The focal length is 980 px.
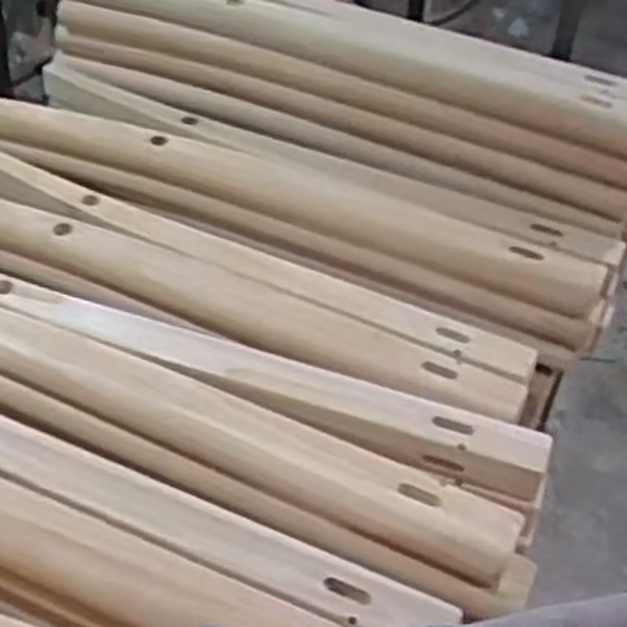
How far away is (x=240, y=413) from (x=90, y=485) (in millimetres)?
113

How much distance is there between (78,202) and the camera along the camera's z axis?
89.0cm

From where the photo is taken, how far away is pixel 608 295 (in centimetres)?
84.2

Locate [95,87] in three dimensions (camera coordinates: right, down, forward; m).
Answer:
(-0.228, -0.238, 1.016)

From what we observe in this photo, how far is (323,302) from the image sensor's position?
0.82 meters

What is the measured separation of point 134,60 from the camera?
1015 millimetres

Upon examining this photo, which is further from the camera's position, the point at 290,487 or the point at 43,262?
the point at 43,262

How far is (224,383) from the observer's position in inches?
26.91

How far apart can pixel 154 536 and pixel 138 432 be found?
11.2 centimetres

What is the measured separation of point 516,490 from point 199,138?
0.47 m

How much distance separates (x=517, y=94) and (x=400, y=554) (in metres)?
0.45

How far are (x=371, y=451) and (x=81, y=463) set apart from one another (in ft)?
0.62

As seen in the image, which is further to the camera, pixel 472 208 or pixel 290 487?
pixel 472 208

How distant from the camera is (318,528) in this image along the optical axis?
63.7 centimetres

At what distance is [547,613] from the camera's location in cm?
47.0

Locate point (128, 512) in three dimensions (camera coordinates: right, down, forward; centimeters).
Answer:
(-11.3, 12.1, 59.2)

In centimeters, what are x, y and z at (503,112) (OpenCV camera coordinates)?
(16.7, -17.8, 88.4)

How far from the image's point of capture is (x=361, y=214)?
88.5 centimetres

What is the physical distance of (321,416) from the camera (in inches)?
26.56

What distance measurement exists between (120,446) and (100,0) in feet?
1.75

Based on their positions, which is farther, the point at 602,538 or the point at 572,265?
the point at 602,538

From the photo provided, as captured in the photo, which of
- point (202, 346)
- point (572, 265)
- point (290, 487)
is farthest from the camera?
point (572, 265)

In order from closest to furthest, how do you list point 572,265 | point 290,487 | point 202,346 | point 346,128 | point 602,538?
point 290,487, point 202,346, point 572,265, point 346,128, point 602,538
